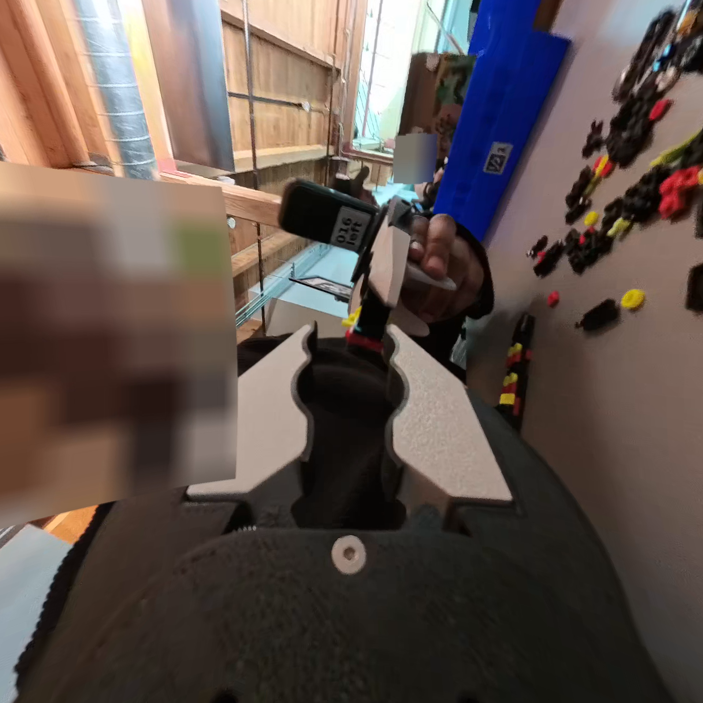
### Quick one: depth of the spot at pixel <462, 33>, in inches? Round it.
Approx. 168 in.

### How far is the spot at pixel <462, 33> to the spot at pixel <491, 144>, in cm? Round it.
Approx. 590 cm.

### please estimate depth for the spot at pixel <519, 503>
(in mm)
Approx. 62 mm.

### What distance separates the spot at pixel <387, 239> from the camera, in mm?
Approx. 181 mm.

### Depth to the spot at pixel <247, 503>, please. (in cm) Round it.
Approx. 6 cm.

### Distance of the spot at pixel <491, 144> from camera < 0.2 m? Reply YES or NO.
NO.

